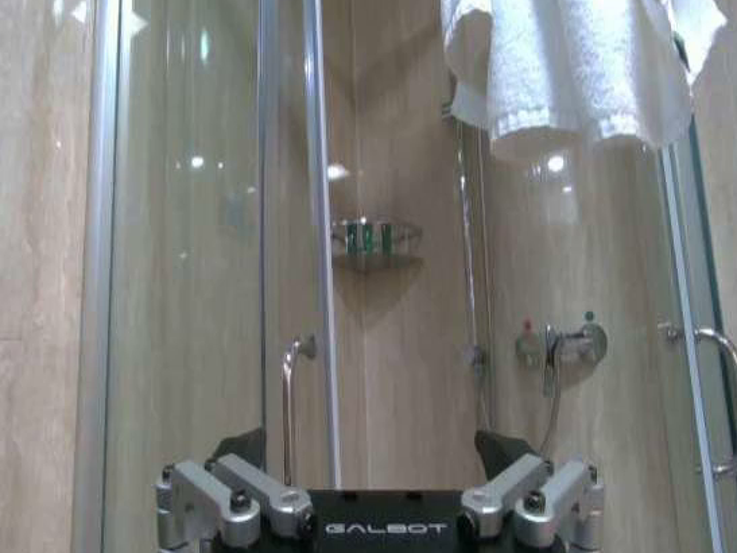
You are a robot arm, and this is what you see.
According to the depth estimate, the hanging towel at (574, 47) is 0.387 m from the camera.
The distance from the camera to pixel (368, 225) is 1.289 m.
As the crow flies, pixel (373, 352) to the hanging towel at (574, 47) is 1.013 m.
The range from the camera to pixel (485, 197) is 1.205 m.
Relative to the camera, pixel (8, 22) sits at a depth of 0.650 m.
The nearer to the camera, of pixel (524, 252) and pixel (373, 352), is pixel (524, 252).
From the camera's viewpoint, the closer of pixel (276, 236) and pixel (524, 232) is pixel (276, 236).
